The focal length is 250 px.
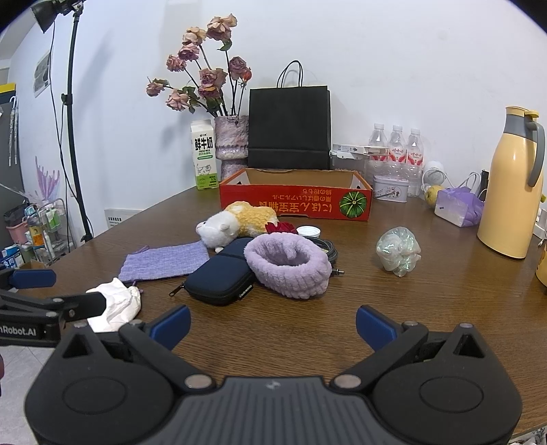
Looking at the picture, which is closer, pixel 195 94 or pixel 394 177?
pixel 394 177

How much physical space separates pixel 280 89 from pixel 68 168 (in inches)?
58.43

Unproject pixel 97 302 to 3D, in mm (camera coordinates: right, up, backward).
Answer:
(-132, -41, -153)

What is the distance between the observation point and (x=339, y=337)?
0.235m

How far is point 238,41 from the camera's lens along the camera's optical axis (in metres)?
0.691

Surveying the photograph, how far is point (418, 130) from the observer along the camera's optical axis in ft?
2.131

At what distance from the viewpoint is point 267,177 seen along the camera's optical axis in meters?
0.727

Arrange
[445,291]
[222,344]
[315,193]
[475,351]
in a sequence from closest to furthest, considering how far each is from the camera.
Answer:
[475,351] < [222,344] < [445,291] < [315,193]

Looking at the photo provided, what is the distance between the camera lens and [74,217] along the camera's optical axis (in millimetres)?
1374

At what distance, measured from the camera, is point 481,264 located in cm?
34.3

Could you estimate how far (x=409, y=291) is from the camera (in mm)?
294

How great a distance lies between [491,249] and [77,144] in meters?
1.914

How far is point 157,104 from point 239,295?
1.006m

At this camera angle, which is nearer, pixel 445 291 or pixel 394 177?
pixel 445 291

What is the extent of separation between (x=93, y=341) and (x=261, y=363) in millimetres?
170

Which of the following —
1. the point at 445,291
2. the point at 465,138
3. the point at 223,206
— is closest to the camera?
the point at 445,291

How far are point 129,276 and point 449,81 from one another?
1006mm

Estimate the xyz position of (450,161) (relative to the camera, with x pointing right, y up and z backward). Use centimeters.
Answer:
(59.5, 28.9, -67.1)

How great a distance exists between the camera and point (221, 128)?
74.0 cm

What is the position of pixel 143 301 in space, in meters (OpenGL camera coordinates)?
(-0.166, -0.069, -0.285)

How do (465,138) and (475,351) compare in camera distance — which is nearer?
(475,351)

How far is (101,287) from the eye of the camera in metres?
0.290

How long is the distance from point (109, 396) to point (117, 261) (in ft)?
1.336
